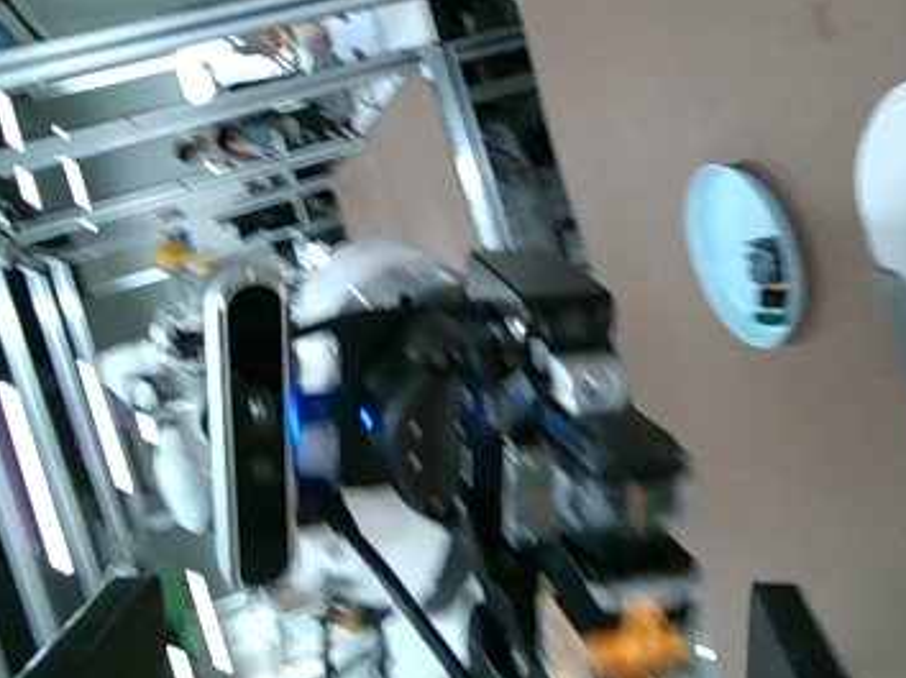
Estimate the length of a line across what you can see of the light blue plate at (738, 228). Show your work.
Physical size ~ 19.2 cm
Opposite edges: (722, 163), (768, 347)
Size in the image = sqrt((768 - 722)**2 + (347 - 163)**2) = 190 px
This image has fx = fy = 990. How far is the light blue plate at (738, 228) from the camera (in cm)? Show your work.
Depth = focal length * physical size / size in the image = 990 * 19.2 / 190 = 100.0 cm
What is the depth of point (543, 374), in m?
0.270
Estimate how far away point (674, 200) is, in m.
1.141
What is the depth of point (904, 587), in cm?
90.5
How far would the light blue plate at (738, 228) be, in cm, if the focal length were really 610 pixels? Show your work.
Depth = focal length * physical size / size in the image = 610 * 19.2 / 190 = 61.6 cm
